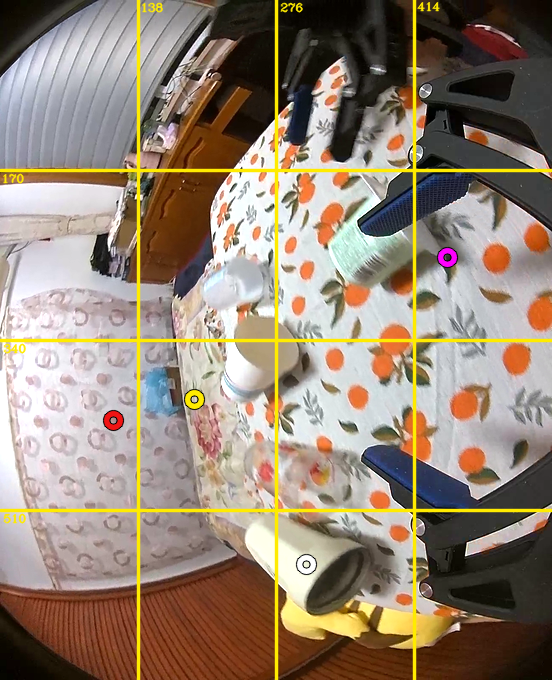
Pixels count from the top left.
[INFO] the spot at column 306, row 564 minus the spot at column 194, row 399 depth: -41.4 inches
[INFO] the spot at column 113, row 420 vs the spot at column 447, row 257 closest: the spot at column 447, row 257
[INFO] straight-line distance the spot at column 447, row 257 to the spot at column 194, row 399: 49.7 inches
